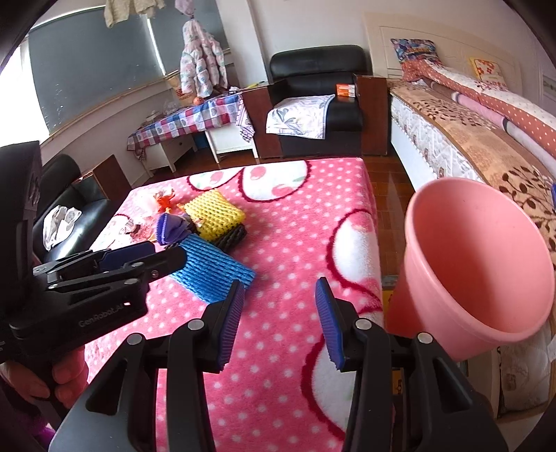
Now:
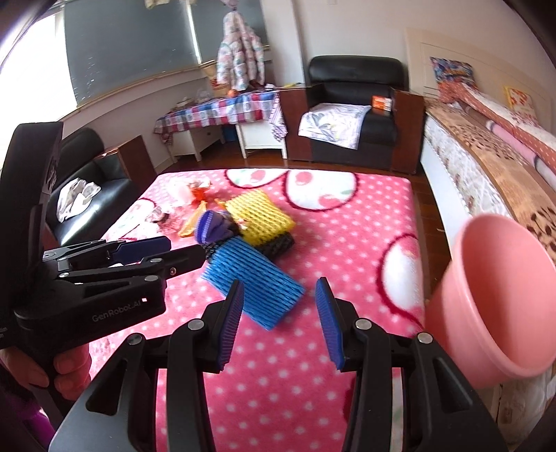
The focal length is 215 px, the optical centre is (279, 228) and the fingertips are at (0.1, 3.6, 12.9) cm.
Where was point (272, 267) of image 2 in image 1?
[225, 257]
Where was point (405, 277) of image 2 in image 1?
[356, 251]
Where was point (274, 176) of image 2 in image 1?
[231, 175]
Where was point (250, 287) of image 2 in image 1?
[205, 277]
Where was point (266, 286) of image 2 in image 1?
[220, 275]
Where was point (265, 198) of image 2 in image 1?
[219, 196]
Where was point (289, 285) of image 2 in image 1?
[241, 271]
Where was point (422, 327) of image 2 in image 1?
[378, 298]
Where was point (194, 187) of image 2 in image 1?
[159, 196]
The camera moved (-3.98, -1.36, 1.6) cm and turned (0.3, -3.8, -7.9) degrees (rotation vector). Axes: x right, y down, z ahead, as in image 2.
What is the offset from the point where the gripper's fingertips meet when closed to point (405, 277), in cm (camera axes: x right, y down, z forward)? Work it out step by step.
In image 1: (356, 251)
Lens distortion: too large to triangulate
Depth by eye ≈ 18.5 cm
Right of the camera ≈ 12.7 cm
Down from the camera ≈ 4.9 cm
From the fingertips = (right, down, depth) - fingertips = (12.7, 4.9, 18.5) - (0.1, 3.6, 12.9) = (12.6, 1.3, 5.6) cm
Would closing now pinch that exact spot? no
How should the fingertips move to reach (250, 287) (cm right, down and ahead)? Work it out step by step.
In image 1: (205, 277)
Lens distortion: too large to triangulate
Depth by eye ≈ 19.1 cm
Right of the camera ≈ -2.7 cm
Down from the camera ≈ 5.4 cm
From the fingertips = (right, down, depth) - fingertips = (-2.7, 5.4, 19.1) - (0.1, 3.6, 12.9) = (-2.8, 1.8, 6.2) cm
Would closing now pinch that exact spot? no
